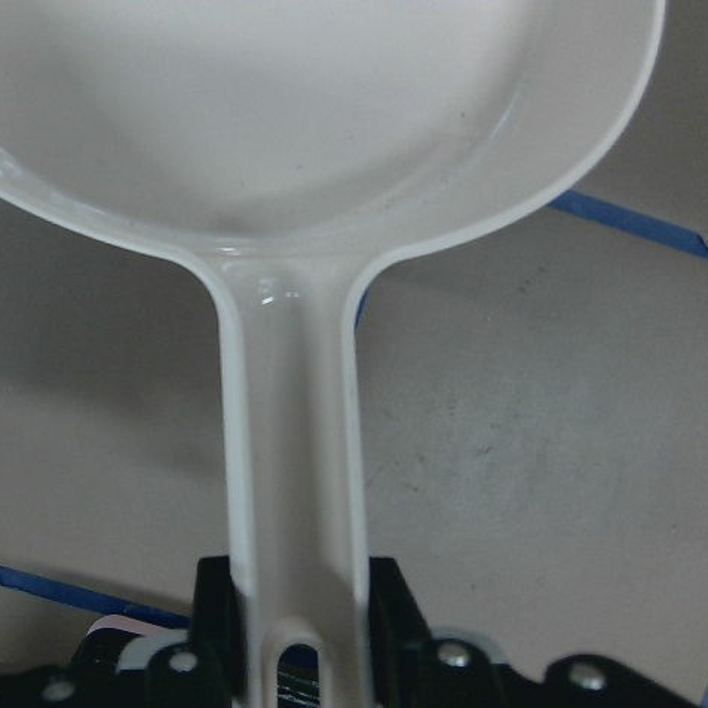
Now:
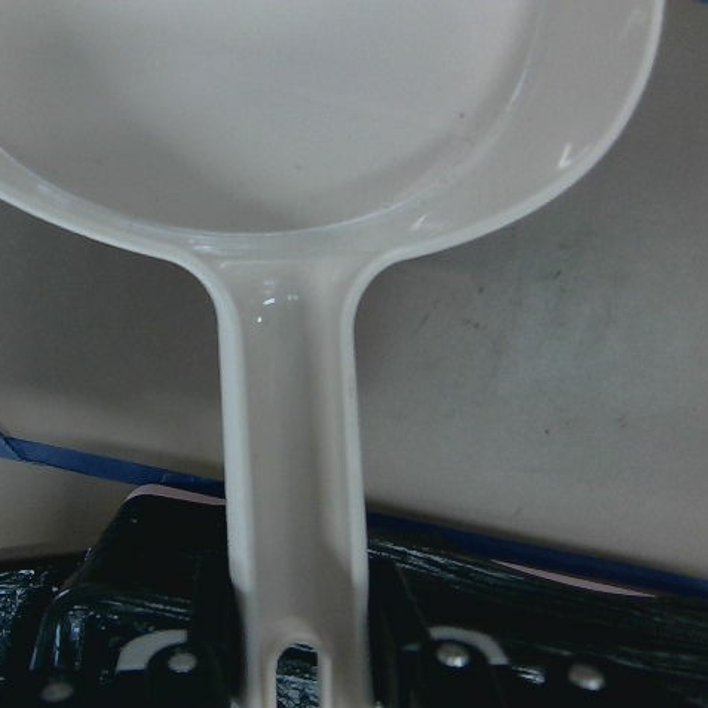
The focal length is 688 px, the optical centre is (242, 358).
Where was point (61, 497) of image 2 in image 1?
[31, 621]
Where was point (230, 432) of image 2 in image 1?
moved
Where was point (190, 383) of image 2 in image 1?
[158, 525]
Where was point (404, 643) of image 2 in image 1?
on the gripper
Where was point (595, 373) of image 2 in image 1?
[521, 538]
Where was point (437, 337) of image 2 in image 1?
[381, 498]
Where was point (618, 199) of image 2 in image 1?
[544, 389]
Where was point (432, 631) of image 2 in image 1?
on the gripper
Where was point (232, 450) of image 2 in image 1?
moved
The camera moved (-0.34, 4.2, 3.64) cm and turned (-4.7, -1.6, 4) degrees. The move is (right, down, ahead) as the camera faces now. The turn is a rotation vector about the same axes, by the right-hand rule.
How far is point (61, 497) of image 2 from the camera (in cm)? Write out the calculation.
In image 1: (31, 621)
Lens distortion: small
Without the rotation = (31, 621) rotated by (4.7, 1.6, -4) degrees = (74, 569)
Parallax in y = 569 - 497 = 72 px
Pixels from centre = 569 - 358 = 211 px
Depth = (focal length * move down - pixels from centre * move ahead) / parallax = (688 * 4.2 - 211 * 3.64) / 72 = (2889.6 - 768.04) / 72 = 2121.56 / 72 = 29.5 cm
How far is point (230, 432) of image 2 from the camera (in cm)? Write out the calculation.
In image 1: it moved, so can't triangulate
Depth by eye: about 15.1 cm
